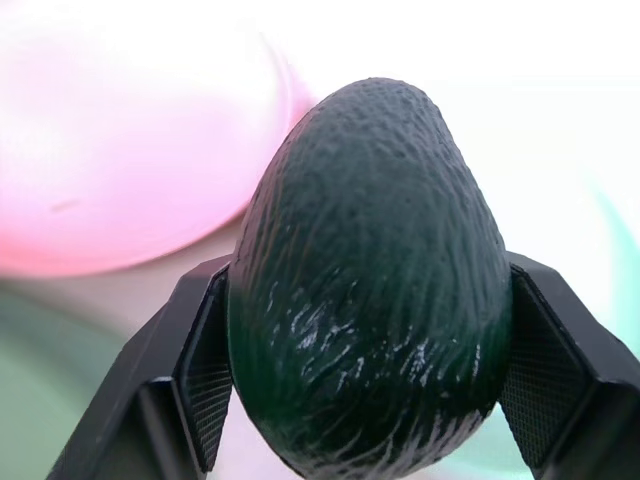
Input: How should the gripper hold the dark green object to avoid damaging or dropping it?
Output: Gently but firmly, around its sides.
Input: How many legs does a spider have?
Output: A spider has eight legs.
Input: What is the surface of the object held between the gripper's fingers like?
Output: It is bumpy and wrinkled, with shiny streaks where the light catches it.
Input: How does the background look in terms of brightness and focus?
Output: Very bright, washed out and blurry.
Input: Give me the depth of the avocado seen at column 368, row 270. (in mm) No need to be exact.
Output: approx. 59 mm
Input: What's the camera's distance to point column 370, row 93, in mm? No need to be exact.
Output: approx. 81 mm
